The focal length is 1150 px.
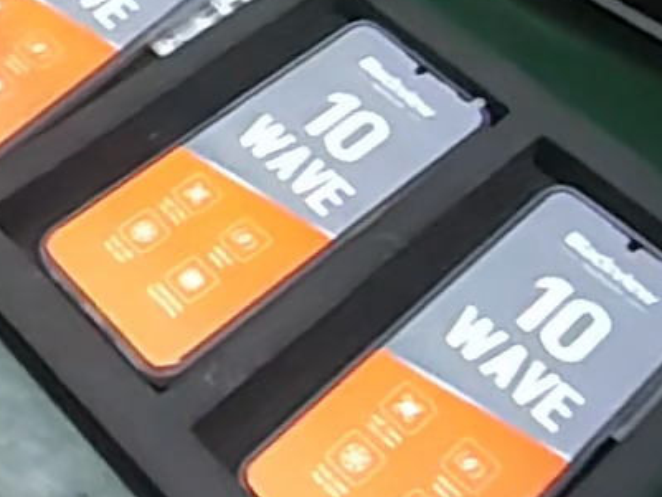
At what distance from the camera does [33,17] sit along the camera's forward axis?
479 mm

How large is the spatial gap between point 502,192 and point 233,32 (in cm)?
13.3

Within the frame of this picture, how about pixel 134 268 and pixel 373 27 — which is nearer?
pixel 134 268

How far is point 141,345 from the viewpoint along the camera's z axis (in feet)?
1.335

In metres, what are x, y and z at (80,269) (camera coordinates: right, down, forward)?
(-0.092, 0.008, 0.423)

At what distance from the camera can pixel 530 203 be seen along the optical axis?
0.437 m

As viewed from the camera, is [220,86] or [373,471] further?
[220,86]

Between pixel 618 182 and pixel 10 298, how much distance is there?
0.756 ft

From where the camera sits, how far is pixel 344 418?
1.287 feet

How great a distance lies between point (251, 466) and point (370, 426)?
0.042 meters

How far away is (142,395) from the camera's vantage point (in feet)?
1.275

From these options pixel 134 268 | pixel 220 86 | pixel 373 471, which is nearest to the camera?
pixel 373 471

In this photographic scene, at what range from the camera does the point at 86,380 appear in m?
0.393

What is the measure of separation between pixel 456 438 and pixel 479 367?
28 millimetres

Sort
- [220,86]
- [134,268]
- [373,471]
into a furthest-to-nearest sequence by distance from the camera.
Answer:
[220,86], [134,268], [373,471]

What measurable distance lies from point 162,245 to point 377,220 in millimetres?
81

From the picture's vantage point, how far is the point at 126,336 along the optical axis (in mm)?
409

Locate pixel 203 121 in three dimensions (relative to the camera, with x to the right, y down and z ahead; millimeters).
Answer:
(-51, -51, 458)

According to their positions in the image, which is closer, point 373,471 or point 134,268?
point 373,471

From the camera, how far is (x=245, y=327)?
0.409m

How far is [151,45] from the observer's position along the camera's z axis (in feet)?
1.594

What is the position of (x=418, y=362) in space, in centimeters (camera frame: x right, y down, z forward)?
(3.0, 3.9, 40.3)

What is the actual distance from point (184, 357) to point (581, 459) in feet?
0.456
